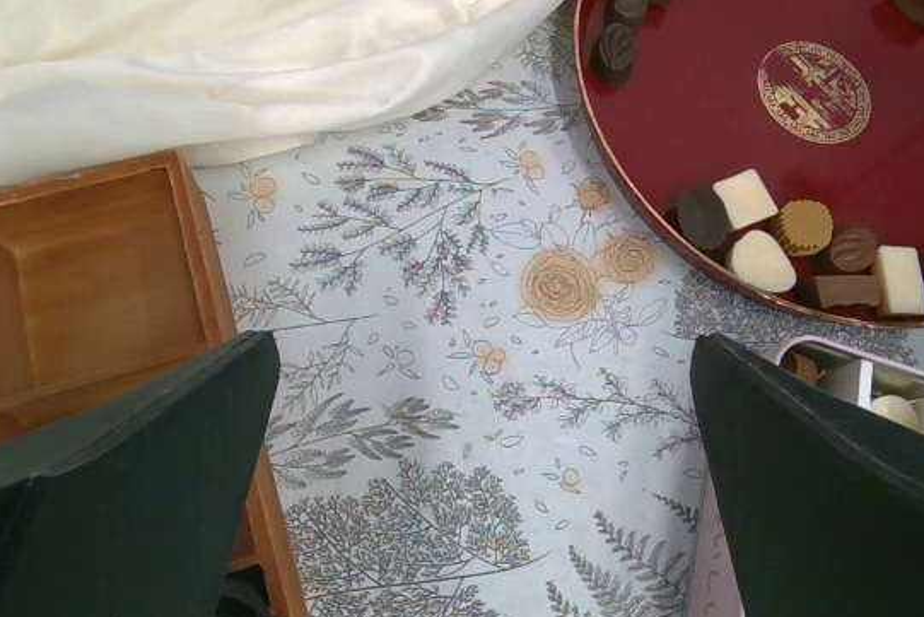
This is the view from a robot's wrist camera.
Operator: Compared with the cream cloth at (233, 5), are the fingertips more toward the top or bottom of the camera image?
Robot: The fingertips are closer to the bottom edge than the cream cloth at (233, 5).
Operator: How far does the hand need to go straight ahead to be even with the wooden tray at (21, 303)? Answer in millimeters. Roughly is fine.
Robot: Counting only the direction the gripper points, the wooden tray at (21, 303) is ahead of the jaw tips by 113 millimeters.
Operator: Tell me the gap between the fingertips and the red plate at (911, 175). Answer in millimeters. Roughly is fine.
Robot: The red plate at (911, 175) sits 365 millimeters from the gripper's fingertips.
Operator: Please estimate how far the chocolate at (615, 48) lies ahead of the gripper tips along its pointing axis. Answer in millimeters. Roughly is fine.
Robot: Looking down the gripper's axis, the fingertips are behind the chocolate at (615, 48) by 266 millimeters.
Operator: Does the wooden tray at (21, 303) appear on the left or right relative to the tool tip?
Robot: The side of the gripper that the wooden tray at (21, 303) is on is the left.
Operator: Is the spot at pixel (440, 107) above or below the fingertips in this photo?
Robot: The spot at pixel (440, 107) appears above the fingertips in the photo.
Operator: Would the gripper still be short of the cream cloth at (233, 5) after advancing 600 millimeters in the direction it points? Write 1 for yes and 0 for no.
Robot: 0
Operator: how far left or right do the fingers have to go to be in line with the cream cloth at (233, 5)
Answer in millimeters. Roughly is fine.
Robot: The off-center distance of the cream cloth at (233, 5) from the gripper centerline is 132 millimeters left.
